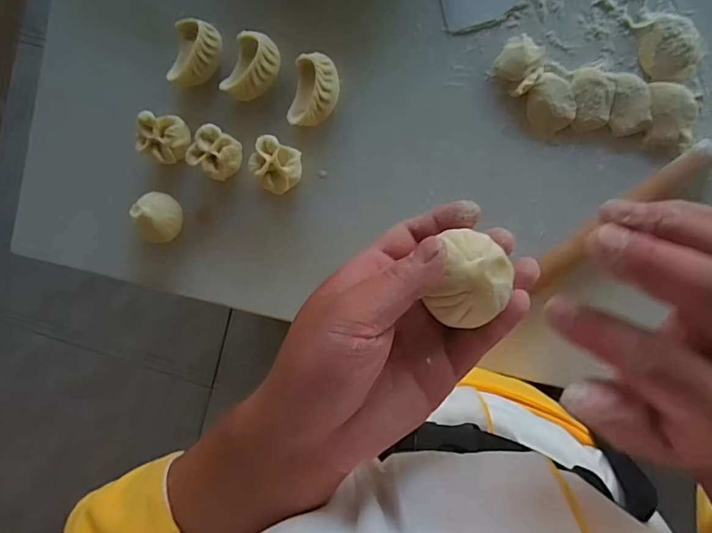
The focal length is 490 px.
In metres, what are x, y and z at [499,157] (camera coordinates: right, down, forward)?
(0.137, -0.104, 0.463)

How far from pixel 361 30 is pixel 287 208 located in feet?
0.625

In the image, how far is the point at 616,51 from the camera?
1.478 feet

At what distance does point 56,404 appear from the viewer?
149.4 centimetres

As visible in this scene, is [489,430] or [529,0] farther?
[529,0]

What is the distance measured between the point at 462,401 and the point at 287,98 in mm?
328

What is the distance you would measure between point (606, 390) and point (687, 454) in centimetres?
4.8

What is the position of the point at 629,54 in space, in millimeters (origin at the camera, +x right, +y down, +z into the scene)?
(253, -197, 449)

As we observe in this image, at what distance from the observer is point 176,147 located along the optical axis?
18.73 inches

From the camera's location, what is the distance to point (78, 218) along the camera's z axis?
1.908 ft

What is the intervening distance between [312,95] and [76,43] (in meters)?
0.306

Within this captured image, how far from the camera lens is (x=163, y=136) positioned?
0.465 m

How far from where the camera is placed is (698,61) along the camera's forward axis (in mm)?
435

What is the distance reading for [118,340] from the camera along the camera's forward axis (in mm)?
1473

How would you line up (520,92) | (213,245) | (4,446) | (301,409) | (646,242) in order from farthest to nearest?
(4,446), (213,245), (520,92), (301,409), (646,242)

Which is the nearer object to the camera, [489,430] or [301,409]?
[301,409]

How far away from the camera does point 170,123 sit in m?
0.463

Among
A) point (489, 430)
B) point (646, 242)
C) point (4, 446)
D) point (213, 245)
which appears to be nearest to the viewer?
point (646, 242)

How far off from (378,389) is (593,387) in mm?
88

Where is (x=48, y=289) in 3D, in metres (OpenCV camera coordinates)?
(-0.909, 0.068, 1.433)

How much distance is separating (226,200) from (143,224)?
0.269 feet

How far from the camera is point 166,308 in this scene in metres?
1.506

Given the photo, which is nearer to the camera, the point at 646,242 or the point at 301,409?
the point at 646,242
